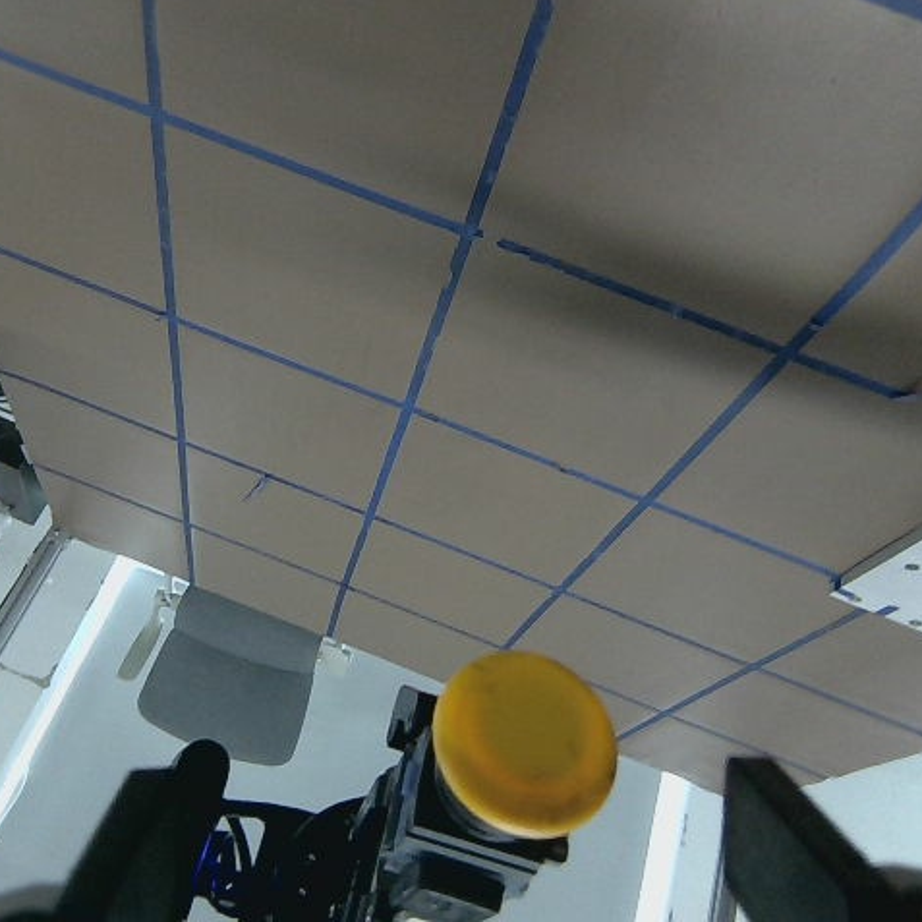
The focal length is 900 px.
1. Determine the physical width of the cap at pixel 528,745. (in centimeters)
Around 5.3 cm across.
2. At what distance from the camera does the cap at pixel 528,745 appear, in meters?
Approximately 0.254 m.
